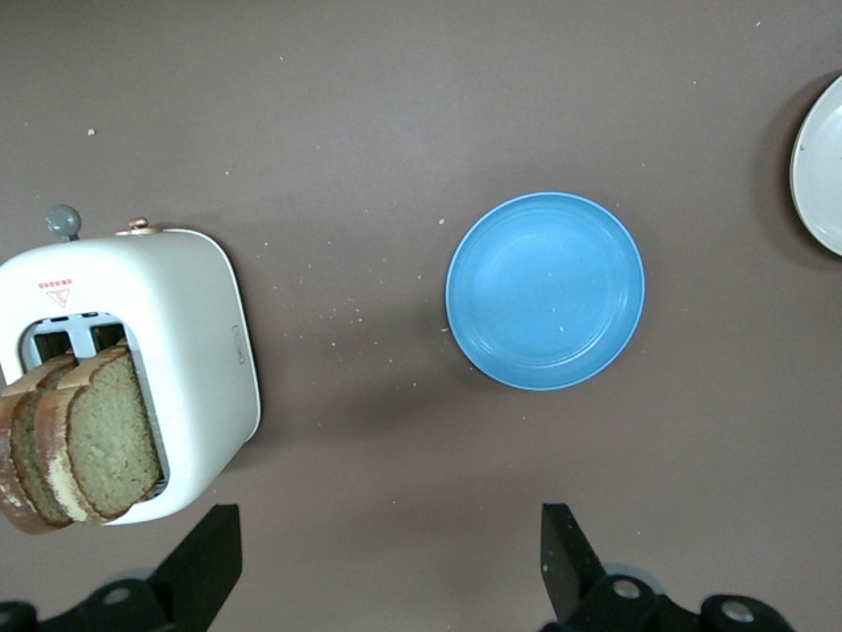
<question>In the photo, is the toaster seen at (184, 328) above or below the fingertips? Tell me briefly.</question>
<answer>The toaster seen at (184, 328) appears above the fingertips in the photo.</answer>
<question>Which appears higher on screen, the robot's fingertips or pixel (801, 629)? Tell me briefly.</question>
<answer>In the image, the robot's fingertips appear higher than pixel (801, 629).</answer>
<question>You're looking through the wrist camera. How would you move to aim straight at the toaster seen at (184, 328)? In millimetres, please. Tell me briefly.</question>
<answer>That's 177 millimeters to the left and 37 millimeters up.</answer>
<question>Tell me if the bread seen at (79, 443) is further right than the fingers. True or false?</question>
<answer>false</answer>
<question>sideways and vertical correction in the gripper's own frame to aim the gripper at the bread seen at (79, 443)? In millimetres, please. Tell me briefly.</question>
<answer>You'd move 206 millimeters to the left and 27 millimeters down.</answer>
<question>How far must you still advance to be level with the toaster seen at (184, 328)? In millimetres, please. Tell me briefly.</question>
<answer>Close to 233 millimeters.</answer>
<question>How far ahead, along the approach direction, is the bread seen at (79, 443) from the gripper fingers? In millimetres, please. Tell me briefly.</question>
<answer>Looks like 150 millimeters.</answer>
